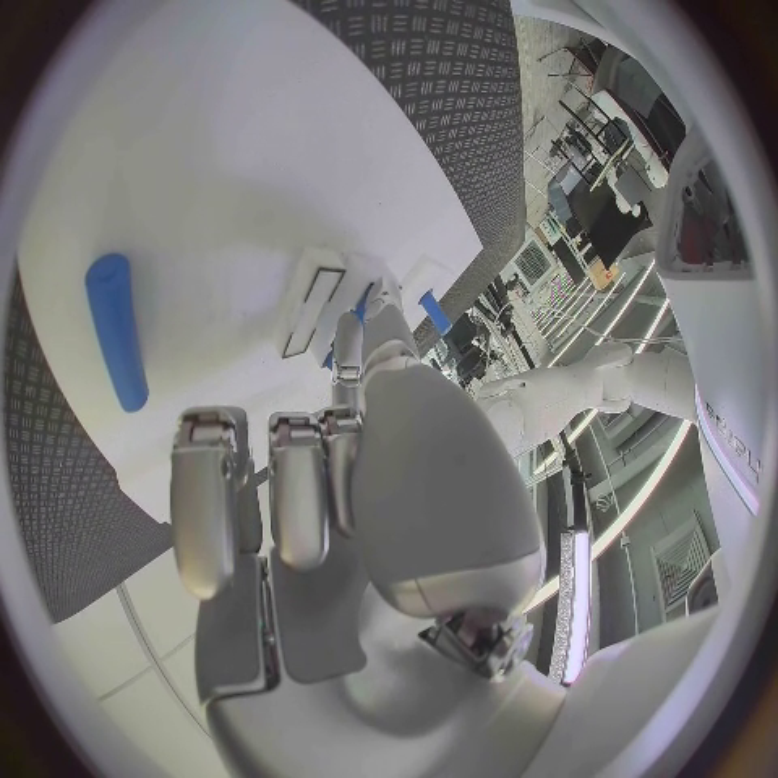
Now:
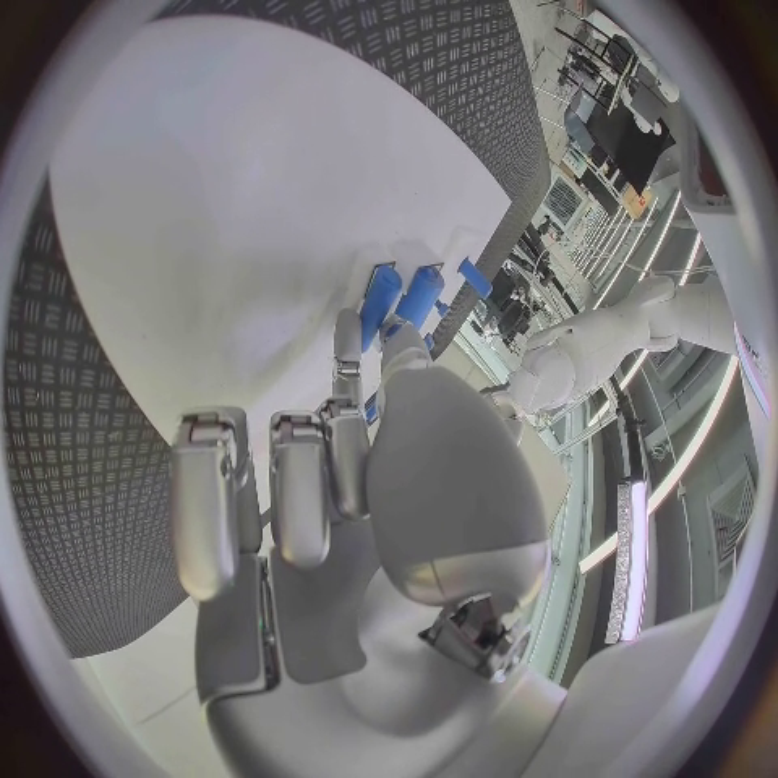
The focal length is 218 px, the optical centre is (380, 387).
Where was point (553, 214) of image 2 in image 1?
[522, 274]
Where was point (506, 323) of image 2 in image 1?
[464, 366]
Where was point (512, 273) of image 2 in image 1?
[476, 320]
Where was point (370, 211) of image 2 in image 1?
[327, 209]
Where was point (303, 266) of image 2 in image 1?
[243, 250]
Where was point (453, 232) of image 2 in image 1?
[418, 260]
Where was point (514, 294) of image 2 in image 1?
[475, 340]
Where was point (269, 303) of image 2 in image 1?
[201, 282]
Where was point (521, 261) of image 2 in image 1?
[484, 310]
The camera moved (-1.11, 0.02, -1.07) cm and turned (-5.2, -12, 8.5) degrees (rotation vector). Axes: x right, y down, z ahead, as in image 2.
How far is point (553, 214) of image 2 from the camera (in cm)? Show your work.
Same point in image 1: (522, 274)
Lens distortion: too large to triangulate
Estimated depth ≈ 154.9 cm
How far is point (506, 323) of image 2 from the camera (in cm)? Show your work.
Same point in image 1: (464, 366)
Lens distortion: too large to triangulate
Estimated depth ≈ 147.4 cm
